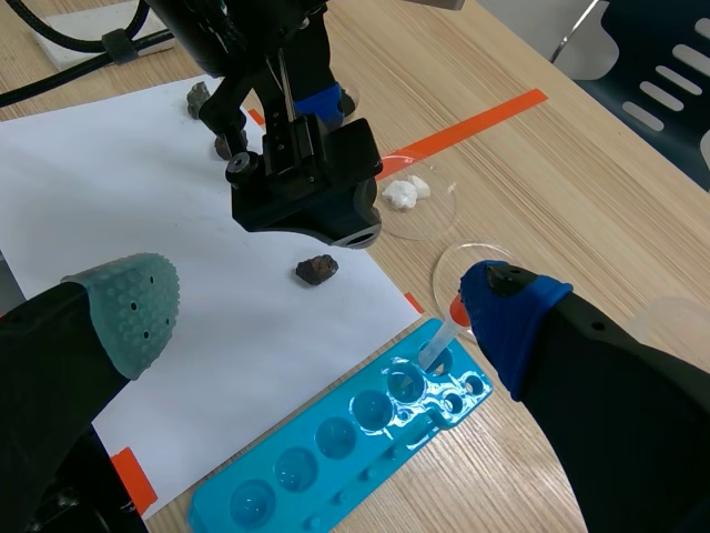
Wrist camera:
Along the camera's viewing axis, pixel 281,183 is 0.17 m out.
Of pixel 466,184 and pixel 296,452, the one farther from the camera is pixel 466,184.
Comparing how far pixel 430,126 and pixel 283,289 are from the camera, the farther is pixel 430,126.
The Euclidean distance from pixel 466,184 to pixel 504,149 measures 0.08 m.
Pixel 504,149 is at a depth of 0.45 m.
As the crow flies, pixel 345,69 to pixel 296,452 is 0.37 m.
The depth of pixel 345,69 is 0.45 m.
